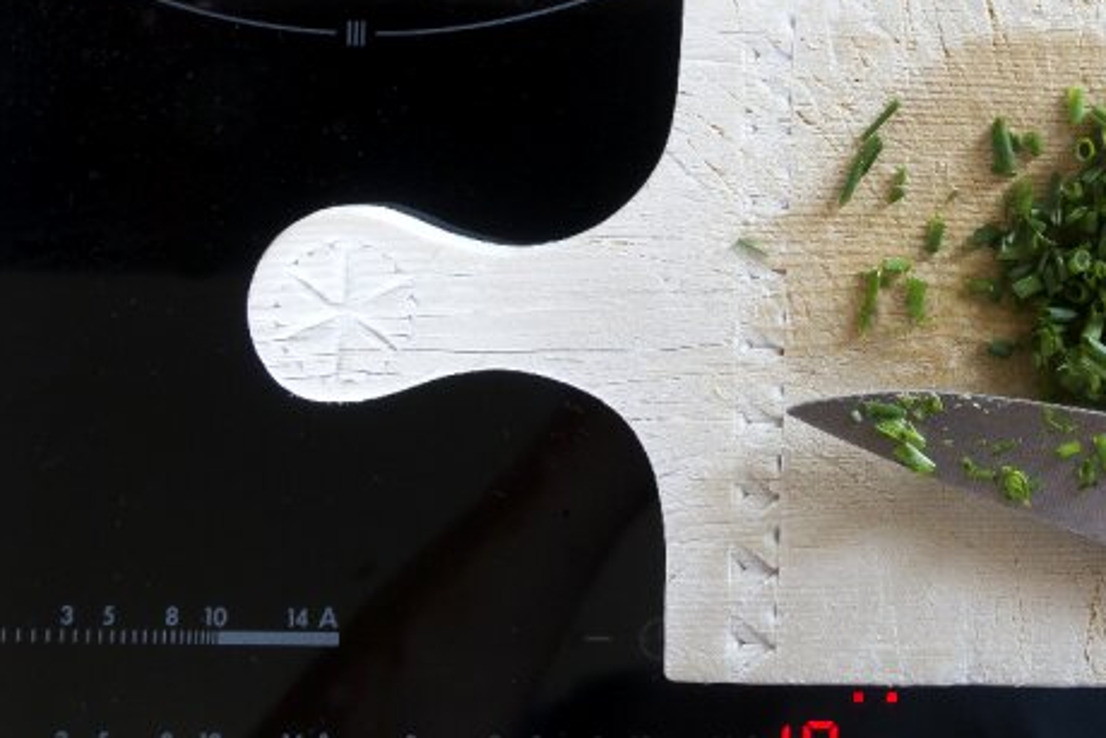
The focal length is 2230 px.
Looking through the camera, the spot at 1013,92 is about 0.391 m away.
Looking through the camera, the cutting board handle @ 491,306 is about 0.380 m away.
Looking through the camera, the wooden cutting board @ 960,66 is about 0.390 m away.
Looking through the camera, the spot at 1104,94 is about 0.392 m away.
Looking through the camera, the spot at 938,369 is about 0.389 m away.
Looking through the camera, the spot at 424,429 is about 0.401 m away.
